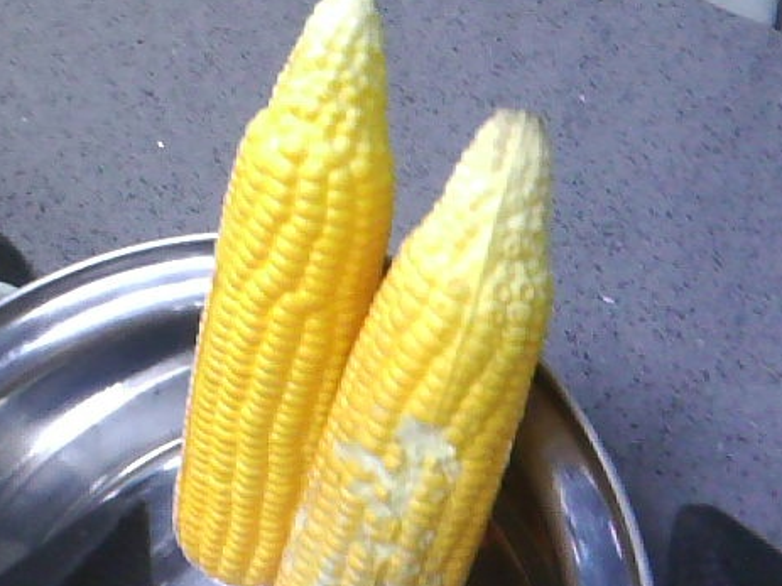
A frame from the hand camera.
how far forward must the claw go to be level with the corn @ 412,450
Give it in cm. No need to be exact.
~7 centimeters

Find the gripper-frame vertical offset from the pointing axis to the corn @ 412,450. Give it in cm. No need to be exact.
2 centimeters down

